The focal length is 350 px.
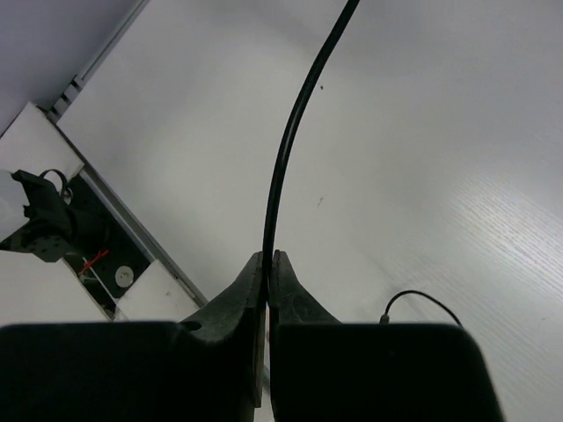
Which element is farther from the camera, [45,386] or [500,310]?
[500,310]

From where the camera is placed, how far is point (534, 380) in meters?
0.32

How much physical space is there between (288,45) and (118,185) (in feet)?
1.03

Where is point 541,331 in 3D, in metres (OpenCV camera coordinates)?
(0.244, 0.112, 0.324)

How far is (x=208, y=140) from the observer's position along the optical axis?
0.47 metres

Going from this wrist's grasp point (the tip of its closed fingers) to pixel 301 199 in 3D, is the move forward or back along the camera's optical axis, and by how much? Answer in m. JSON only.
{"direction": "forward", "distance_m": 0.270}

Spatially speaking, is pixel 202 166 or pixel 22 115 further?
pixel 22 115

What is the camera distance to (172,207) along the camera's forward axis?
1.561ft

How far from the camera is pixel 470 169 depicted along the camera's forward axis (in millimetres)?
364

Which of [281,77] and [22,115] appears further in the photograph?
[22,115]

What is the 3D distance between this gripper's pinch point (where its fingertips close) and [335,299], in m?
0.26

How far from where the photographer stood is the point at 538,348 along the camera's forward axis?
0.32m

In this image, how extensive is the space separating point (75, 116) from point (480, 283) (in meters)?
0.62

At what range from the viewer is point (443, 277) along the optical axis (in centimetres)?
35.8

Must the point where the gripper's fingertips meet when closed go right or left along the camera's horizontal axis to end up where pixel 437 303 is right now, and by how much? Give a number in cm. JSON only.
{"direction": "right", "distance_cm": 16.4}

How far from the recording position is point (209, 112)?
1.571 feet

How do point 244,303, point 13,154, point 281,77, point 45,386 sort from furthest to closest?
point 13,154 → point 281,77 → point 244,303 → point 45,386

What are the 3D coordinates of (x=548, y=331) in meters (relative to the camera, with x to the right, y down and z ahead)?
(0.249, 0.111, 0.323)

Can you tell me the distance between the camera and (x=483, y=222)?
1.159 feet

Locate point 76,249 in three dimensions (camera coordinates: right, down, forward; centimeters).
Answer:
(-27.3, 4.7, 45.5)

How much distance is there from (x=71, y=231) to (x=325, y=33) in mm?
403

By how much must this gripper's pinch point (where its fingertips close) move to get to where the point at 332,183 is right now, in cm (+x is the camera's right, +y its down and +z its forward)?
(6.3, -5.5, 26.1)

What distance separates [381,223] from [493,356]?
16.7 centimetres

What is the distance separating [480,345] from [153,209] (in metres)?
0.42

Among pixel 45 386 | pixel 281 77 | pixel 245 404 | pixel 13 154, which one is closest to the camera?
pixel 45 386

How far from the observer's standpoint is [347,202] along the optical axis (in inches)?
15.77

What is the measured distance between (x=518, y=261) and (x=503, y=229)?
33 millimetres
